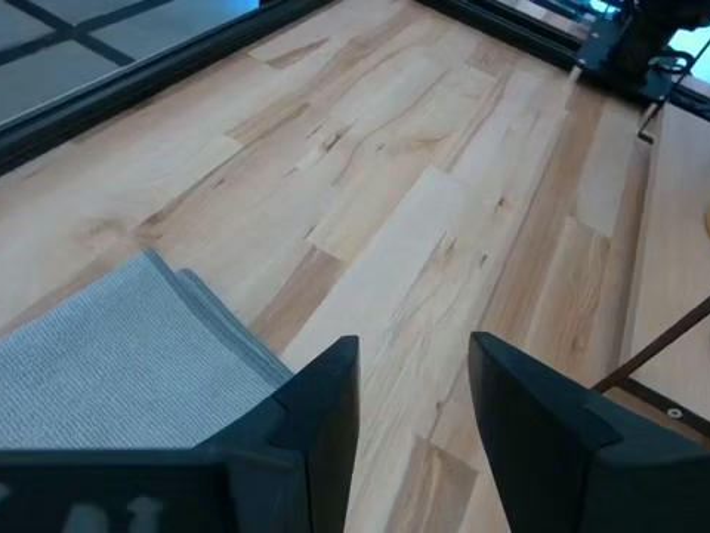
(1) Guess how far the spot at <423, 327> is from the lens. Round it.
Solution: Depth: 32 cm.
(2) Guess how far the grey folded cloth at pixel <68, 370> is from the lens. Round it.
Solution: Depth: 23 cm.
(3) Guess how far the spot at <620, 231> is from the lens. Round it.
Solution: Depth: 44 cm.
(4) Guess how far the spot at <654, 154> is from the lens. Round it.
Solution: Depth: 46 cm.
